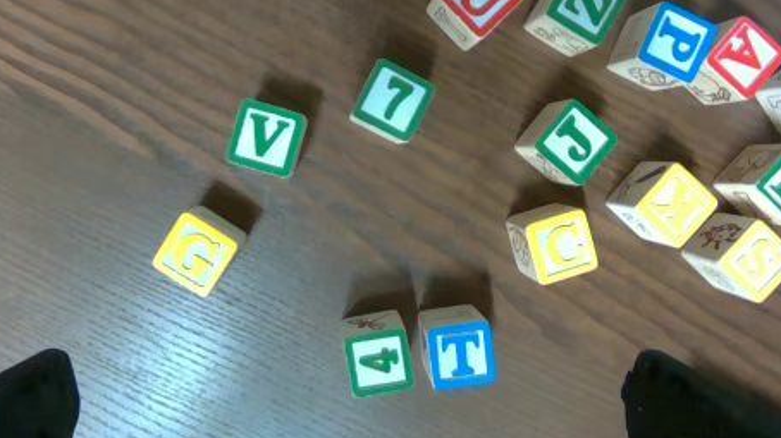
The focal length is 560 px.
**In the frame, is the yellow cube seen at <202, 243> left or right of the gripper jaws?
A: right
B: left**
B

**For the yellow cube seen at <202, 243> to end up at the B-sided cube seen at <566, 143>, does it shift right or left?
A: right
B: left**
A

**Looking at the picture, is the yellow cube seen at <202, 243> down or up from the B-sided cube seen at <566, 143>? Just say which.
A: down
B: up**
A

